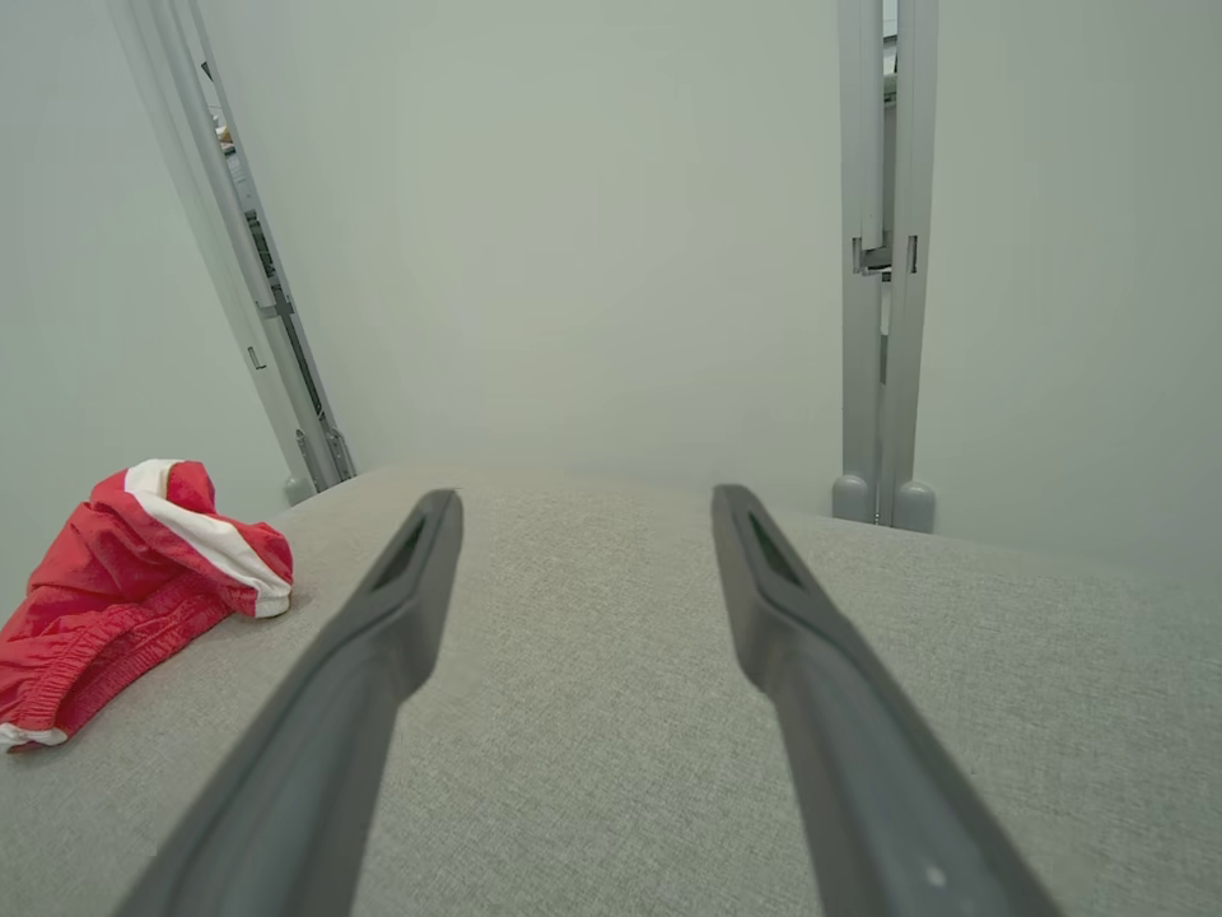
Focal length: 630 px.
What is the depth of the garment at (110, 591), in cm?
41.2
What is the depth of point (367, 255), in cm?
104.3
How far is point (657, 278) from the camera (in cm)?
76.7
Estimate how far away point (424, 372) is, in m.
1.08
